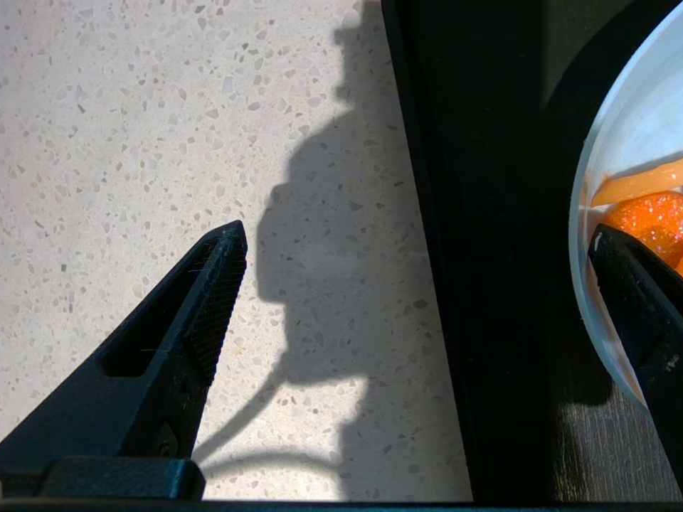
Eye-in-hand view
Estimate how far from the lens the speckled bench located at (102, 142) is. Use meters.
Around 0.201 m

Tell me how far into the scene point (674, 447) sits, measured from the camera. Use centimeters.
Around 8.0 cm

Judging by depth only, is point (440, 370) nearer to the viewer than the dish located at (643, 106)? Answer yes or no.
No

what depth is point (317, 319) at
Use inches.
Around 7.3 in

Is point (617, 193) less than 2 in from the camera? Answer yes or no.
No

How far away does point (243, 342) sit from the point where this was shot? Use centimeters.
Around 19.6 cm

